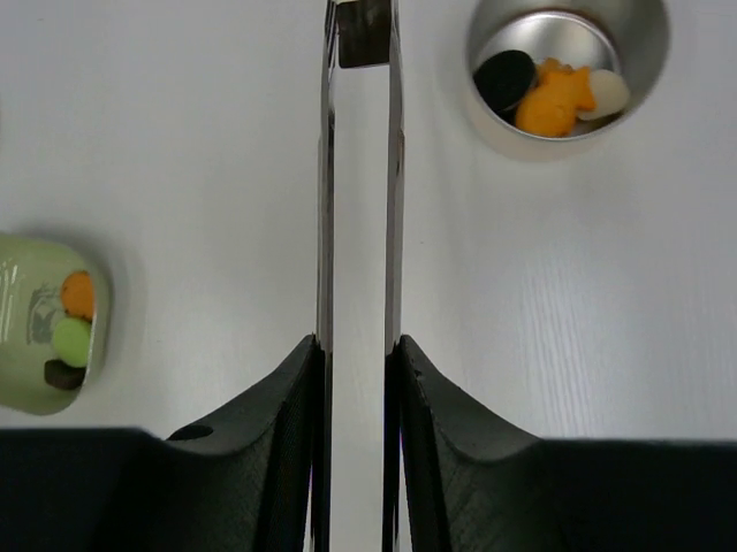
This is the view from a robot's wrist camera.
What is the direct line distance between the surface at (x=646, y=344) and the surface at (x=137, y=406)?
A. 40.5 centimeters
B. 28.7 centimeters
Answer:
A
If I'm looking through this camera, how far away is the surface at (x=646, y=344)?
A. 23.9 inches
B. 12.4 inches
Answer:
B
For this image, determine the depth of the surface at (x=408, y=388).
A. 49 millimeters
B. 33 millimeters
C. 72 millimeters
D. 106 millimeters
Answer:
D
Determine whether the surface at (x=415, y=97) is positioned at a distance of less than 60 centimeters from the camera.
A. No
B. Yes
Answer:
B
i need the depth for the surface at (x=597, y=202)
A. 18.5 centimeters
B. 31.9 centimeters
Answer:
B
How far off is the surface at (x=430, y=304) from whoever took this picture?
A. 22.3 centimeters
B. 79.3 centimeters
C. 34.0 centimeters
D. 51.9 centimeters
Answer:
C
